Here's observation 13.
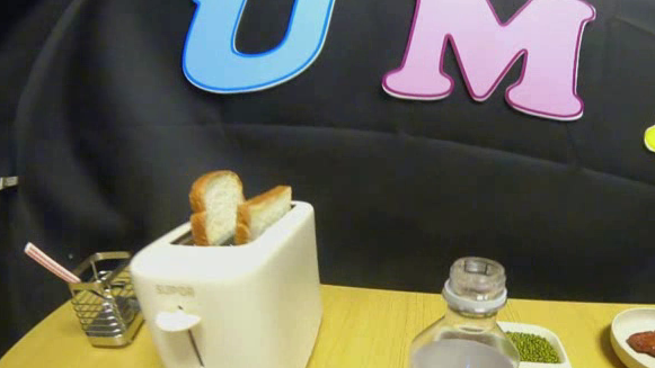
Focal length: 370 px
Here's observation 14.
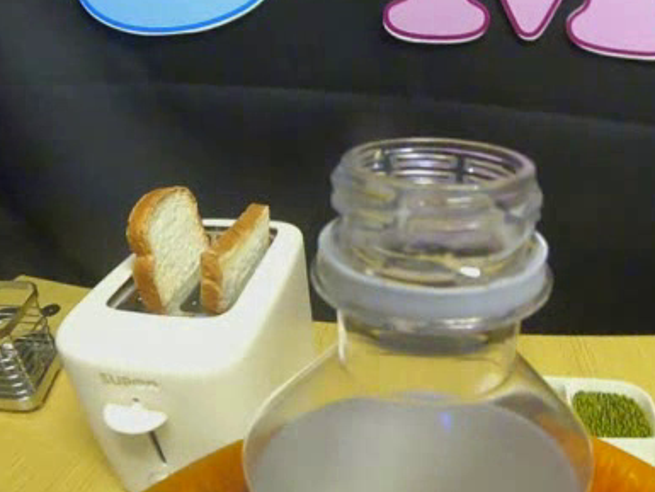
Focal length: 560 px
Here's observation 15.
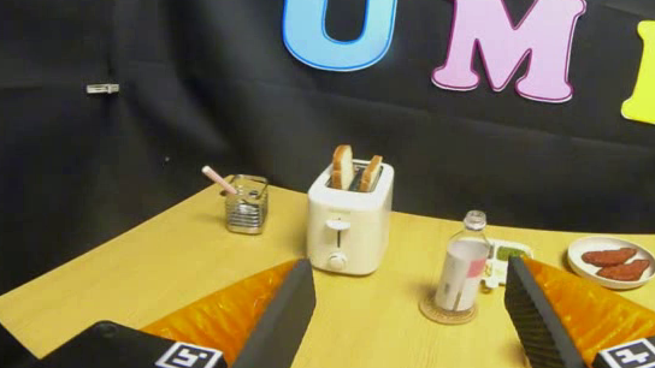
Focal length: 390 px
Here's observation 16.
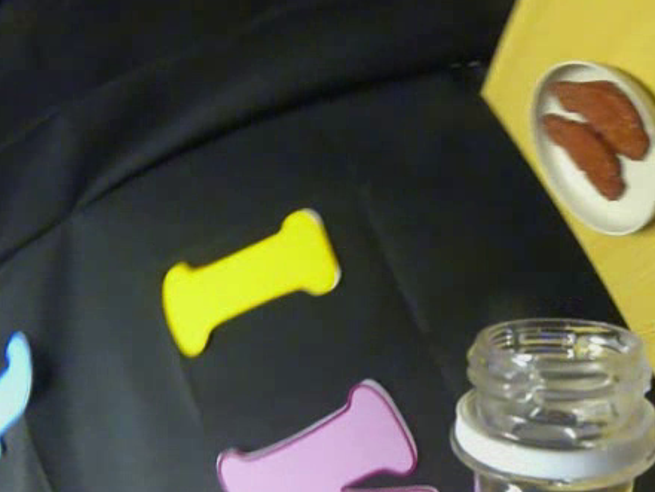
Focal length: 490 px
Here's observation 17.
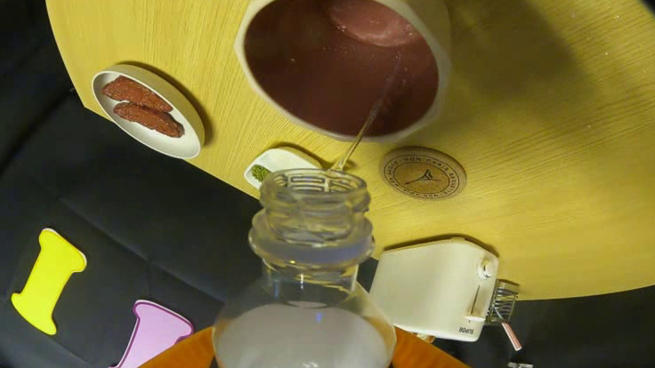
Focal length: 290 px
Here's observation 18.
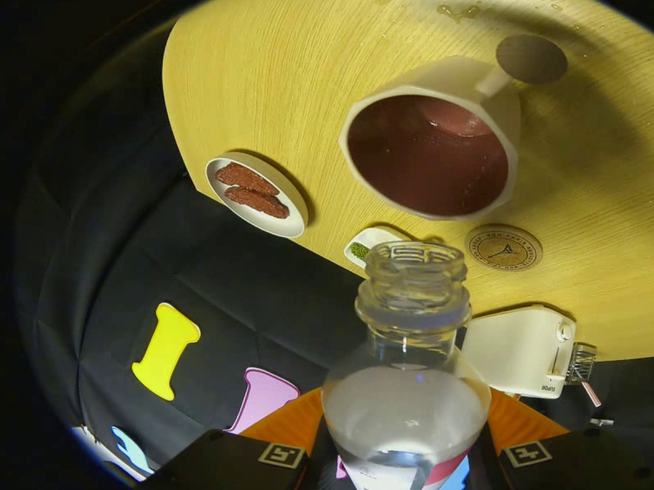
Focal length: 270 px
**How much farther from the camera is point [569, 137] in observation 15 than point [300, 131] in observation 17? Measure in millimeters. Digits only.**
517

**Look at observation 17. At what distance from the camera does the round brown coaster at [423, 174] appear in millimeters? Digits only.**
300

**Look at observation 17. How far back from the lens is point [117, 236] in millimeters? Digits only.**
540

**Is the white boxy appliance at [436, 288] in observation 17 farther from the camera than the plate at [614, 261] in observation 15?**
no

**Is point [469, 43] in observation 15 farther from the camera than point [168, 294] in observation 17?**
yes

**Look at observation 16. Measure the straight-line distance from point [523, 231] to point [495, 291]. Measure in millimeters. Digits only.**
131

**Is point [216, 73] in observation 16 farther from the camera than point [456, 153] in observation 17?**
yes

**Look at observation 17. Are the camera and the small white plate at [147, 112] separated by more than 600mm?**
no

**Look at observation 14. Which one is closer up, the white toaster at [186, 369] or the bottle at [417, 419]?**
bottle

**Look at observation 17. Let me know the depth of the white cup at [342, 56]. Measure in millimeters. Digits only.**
170

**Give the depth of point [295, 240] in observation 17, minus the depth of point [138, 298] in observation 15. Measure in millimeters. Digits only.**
-448

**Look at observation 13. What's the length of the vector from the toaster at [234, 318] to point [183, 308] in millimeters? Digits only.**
41

